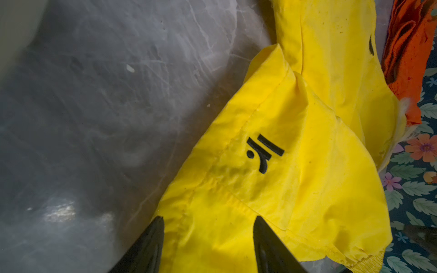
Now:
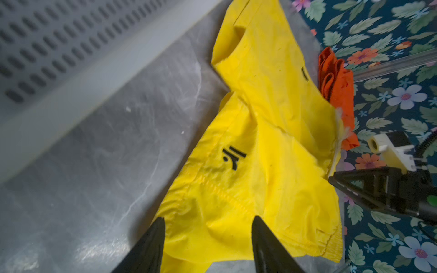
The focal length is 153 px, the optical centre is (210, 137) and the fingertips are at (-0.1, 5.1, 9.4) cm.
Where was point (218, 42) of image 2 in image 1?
out of view
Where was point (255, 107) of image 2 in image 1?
[307, 75]
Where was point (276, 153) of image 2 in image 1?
[323, 145]
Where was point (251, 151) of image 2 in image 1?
[291, 147]
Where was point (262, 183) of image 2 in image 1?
[295, 187]
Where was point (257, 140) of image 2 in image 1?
[303, 130]
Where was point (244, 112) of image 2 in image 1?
[289, 81]
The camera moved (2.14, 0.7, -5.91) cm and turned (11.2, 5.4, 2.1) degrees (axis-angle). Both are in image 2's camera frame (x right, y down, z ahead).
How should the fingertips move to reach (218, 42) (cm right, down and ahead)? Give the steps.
In image 1: out of view, so can't triangulate
Depth ≈ 23.4 cm
Right of the camera ≈ 1.3 cm
Down from the camera ≈ -13.7 cm
From the fingertips = (right, down, depth) - fingertips = (1.3, -13.7, 23.4) - (-0.1, 5.1, 9.4) = (1.4, -18.8, 14.0) cm
Between the fingers? no
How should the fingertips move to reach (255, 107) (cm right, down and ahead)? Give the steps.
In image 1: (307, 75)
Lens distortion: small
Without the rotation = (307, 75) rotated by (-11.2, -5.4, -2.1) degrees = (282, 107)
Parallax in x = 282 - 255 = 27 px
Pixels from centre = 282 - 210 = 72 px
Depth = (focal length · move right - pixels from centre · move ahead) / parallax = (153 · 2.14 - 72 · (-5.91)) / 27 = (327.42 - (-425.52)) / 27 = 752.94 / 27 = 27.9 cm
Right of the camera ≈ 8.3 cm
Down from the camera ≈ -5.3 cm
From the fingertips = (right, down, depth) - fingertips = (8.3, -5.3, 27.9) - (-0.1, 5.1, 9.4) = (8.4, -10.4, 18.5) cm
Between the fingers? no
